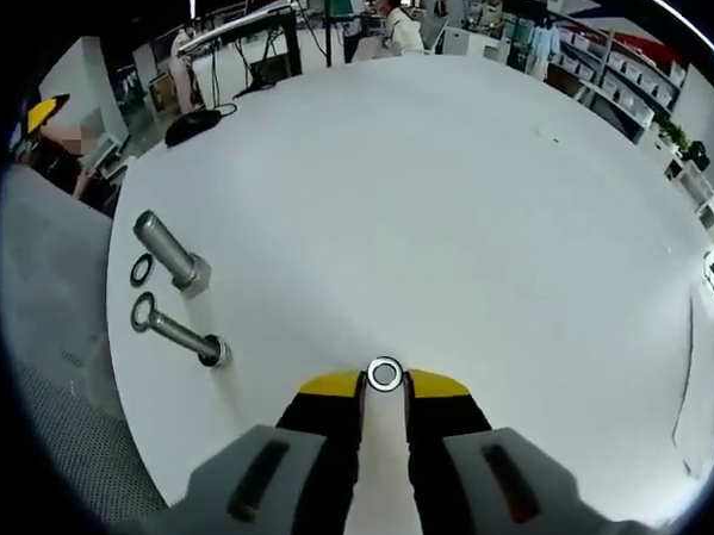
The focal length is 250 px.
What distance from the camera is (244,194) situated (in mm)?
207

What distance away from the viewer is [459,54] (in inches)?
85.74

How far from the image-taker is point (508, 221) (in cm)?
17.6

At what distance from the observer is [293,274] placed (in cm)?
16.0

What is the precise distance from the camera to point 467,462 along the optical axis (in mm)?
42

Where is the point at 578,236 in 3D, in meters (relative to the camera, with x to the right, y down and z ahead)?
(0.204, -0.028, 0.165)

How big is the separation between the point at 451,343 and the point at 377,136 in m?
0.22

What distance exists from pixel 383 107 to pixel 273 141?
0.15 metres

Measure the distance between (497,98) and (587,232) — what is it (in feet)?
1.11

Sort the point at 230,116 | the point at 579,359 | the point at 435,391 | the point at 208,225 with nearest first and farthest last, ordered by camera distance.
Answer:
the point at 435,391, the point at 579,359, the point at 208,225, the point at 230,116

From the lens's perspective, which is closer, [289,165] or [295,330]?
[295,330]

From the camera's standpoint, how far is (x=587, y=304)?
0.13 metres

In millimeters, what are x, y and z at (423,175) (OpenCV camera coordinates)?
(58, -81, 206)

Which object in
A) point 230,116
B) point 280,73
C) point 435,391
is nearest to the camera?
point 435,391

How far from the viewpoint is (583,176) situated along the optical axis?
21.5 centimetres

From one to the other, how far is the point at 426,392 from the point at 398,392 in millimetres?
35

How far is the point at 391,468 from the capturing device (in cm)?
9.6

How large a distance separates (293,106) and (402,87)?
187mm

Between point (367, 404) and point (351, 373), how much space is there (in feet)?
0.08

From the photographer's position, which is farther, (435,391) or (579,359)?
(579,359)

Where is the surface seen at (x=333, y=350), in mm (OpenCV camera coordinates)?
(-13, 46, 133)

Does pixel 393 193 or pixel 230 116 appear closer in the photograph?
pixel 393 193

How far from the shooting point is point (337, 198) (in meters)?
0.20
